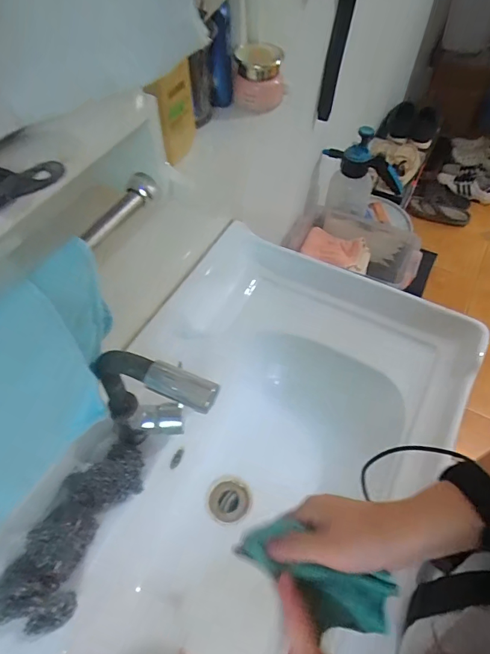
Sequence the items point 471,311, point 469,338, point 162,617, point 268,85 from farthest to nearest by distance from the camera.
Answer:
point 471,311, point 469,338, point 162,617, point 268,85

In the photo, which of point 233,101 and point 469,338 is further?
point 469,338

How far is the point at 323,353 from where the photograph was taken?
68.8 cm

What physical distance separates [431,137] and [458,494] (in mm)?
1459

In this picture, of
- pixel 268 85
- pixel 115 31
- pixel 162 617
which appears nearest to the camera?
pixel 115 31

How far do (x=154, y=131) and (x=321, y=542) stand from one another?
1.132 ft

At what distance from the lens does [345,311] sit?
0.72 m

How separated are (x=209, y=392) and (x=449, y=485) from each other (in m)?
0.21

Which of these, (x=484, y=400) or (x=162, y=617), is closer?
(x=162, y=617)

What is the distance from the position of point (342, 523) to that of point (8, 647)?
0.42m

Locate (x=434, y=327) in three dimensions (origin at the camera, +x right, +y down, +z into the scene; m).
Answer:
(0.302, 0.000, 0.664)

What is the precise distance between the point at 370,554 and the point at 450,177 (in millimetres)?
1815

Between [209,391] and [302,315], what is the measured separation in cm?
38.5

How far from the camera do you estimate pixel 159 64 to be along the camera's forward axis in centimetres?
27.1

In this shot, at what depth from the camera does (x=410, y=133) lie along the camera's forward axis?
1446 millimetres

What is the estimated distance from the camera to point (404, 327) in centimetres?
68.4

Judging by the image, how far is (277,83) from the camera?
1.459 feet

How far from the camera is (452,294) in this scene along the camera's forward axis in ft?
5.20

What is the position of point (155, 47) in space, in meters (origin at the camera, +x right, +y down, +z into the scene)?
(-0.056, -0.175, 0.261)

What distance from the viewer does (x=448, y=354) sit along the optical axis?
64.8 centimetres

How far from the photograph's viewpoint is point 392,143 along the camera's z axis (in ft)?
4.65

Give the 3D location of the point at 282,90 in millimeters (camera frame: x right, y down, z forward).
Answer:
(41, -262, 459)

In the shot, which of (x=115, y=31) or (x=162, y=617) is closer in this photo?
(x=115, y=31)
